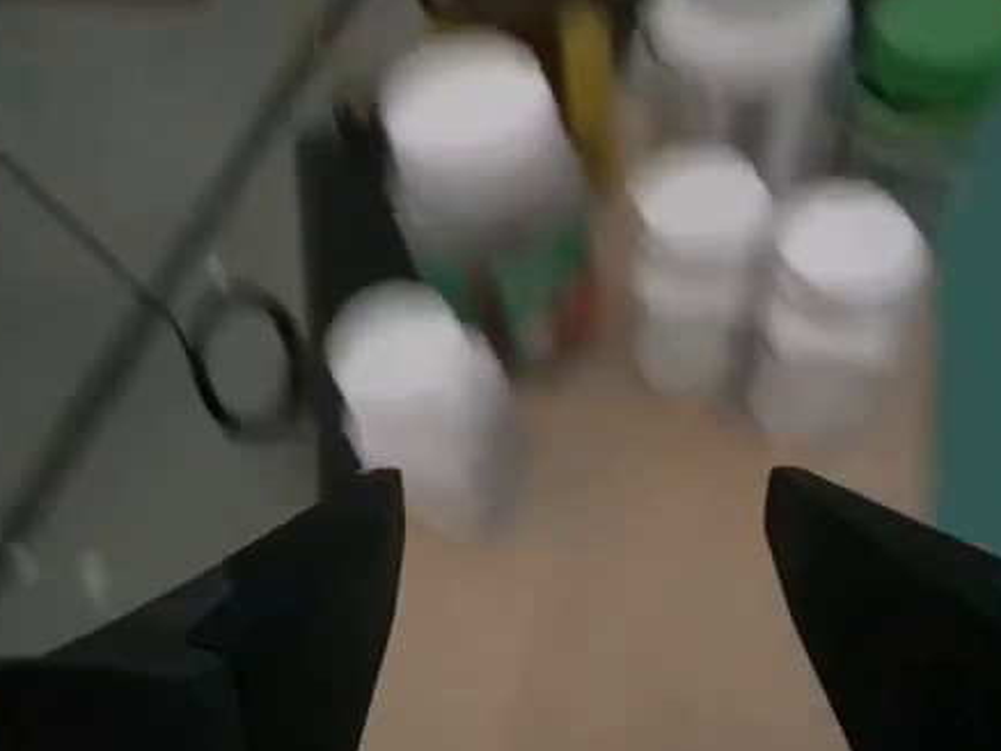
Q: Estimate the distance between the camera and the white cap at <702, 195>.
A: 221 mm
Q: Estimate the distance between the camera and the small white bottle at <415, 367>.
A: 204 mm
Q: Determine the physical width of the white cap at <702, 195>.
A: 41 mm
